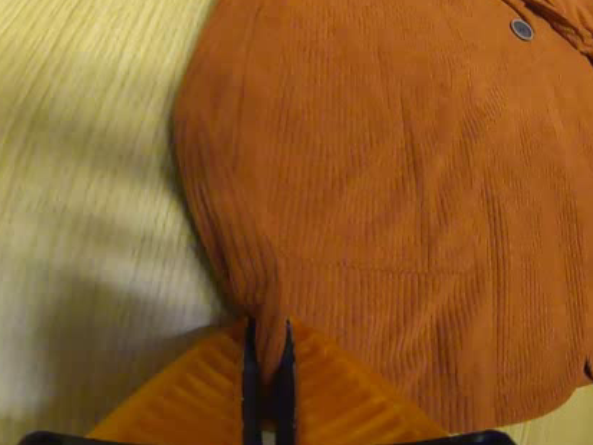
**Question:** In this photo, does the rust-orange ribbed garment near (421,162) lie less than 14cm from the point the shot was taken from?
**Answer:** no

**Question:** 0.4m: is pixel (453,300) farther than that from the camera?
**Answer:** no

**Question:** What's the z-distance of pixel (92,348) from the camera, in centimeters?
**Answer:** approx. 12.9cm

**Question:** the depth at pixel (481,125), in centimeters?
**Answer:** approx. 22.8cm

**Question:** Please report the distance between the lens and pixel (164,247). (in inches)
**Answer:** approx. 5.8in

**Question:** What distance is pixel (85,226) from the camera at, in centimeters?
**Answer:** approx. 13.8cm

